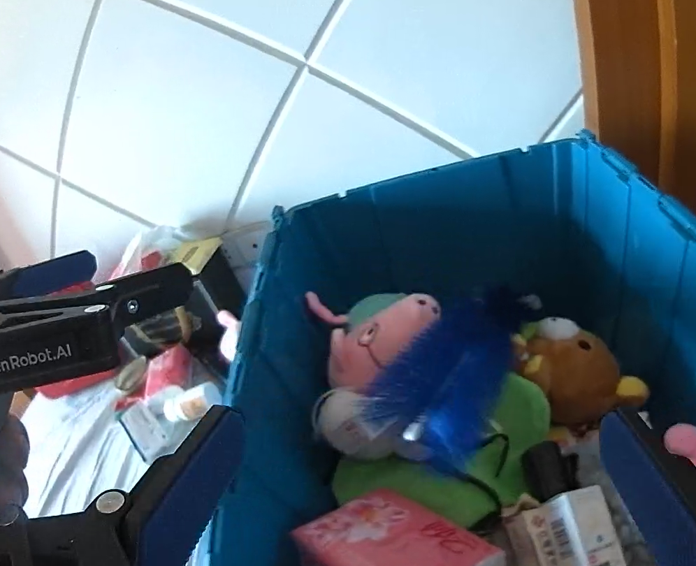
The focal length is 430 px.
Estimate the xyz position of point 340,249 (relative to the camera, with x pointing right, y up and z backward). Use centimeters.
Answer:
(-1.0, 4.3, -56.2)

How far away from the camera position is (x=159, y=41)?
0.62 meters

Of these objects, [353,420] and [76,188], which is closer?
[353,420]

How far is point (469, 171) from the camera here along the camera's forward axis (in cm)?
49.6

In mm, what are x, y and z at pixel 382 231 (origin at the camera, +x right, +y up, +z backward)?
(43, 65, -545)

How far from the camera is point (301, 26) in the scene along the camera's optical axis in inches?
23.73

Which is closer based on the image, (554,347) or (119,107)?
(554,347)

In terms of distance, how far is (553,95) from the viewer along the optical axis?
2.068 ft

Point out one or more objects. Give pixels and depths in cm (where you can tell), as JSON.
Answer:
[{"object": "blue bristly brush", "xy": [438, 378]}, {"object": "pink tissue pack", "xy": [402, 560], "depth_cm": 20.8}]

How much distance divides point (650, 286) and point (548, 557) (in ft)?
0.94

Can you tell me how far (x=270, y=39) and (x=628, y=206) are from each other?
1.910ft

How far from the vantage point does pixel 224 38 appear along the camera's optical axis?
61.6cm

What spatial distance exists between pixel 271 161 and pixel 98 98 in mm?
386

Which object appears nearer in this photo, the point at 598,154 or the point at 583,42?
the point at 598,154

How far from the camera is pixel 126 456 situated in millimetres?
701

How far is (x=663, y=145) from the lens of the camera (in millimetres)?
536

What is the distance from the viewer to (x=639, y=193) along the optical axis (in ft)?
1.13

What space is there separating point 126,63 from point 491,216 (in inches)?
26.96
